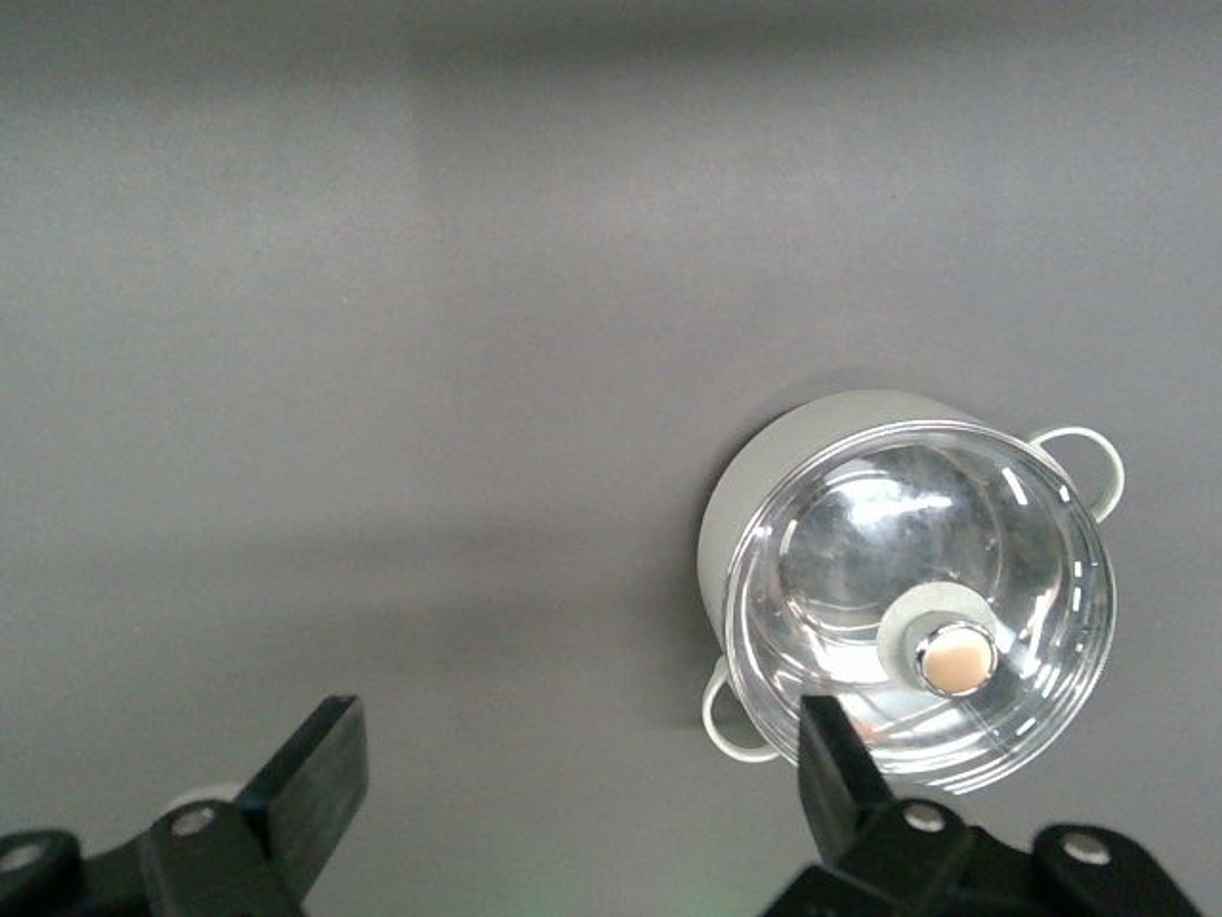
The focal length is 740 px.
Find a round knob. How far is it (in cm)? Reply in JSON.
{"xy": [957, 658], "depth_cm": 39.5}
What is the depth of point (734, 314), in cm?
54.6
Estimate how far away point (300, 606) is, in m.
0.593
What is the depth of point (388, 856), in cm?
64.3
